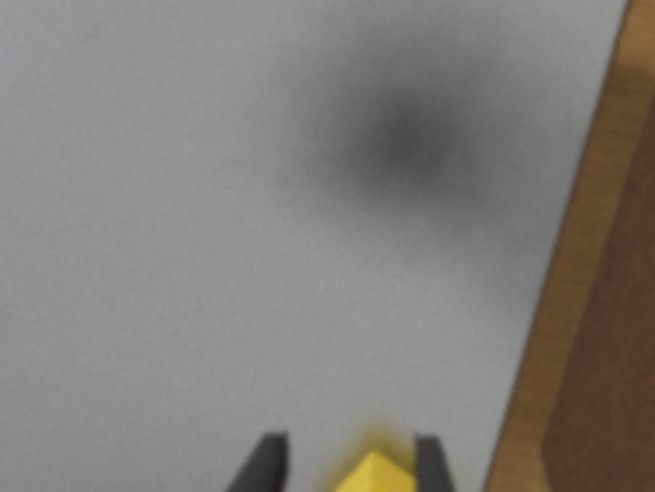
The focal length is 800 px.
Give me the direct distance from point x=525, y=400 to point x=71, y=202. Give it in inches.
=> about 38.4in
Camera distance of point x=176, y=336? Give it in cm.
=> about 22.2cm
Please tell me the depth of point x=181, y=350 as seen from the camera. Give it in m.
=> about 0.223m
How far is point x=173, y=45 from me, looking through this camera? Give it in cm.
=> about 19.7cm
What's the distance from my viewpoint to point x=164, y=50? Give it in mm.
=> about 198mm
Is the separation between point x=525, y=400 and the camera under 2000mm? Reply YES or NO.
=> YES
